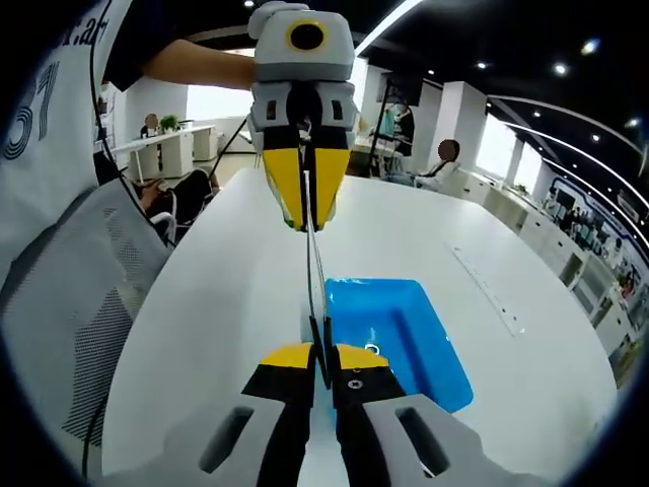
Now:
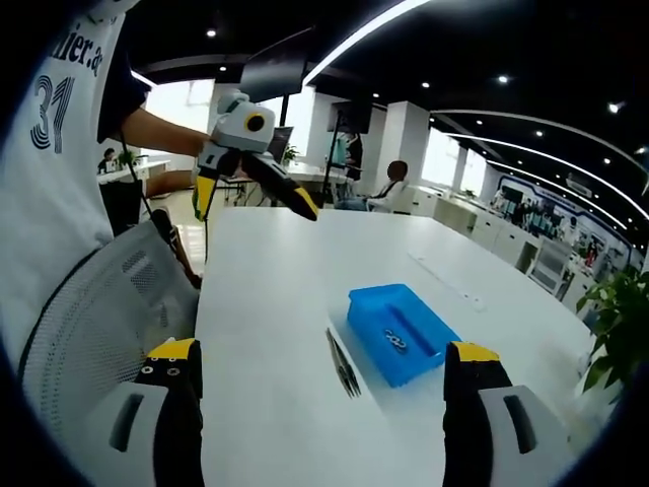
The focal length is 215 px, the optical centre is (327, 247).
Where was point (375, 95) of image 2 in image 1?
[430, 72]
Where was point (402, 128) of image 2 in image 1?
[457, 109]
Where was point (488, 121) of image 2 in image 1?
[546, 114]
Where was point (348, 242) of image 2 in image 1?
[370, 216]
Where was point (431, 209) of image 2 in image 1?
[482, 198]
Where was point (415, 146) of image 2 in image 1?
[470, 130]
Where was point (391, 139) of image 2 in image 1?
[446, 120]
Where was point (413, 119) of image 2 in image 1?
[469, 101]
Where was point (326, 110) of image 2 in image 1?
[376, 82]
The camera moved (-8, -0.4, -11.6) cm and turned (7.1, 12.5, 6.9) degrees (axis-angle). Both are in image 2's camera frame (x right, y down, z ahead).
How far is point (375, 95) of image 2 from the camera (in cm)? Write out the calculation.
In image 1: (430, 72)
Lens distortion: too large to triangulate
Depth by eye ≈ 378.0 cm
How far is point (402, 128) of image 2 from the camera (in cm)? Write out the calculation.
In image 1: (457, 109)
Lens distortion: too large to triangulate
Depth by eye ≈ 367.8 cm
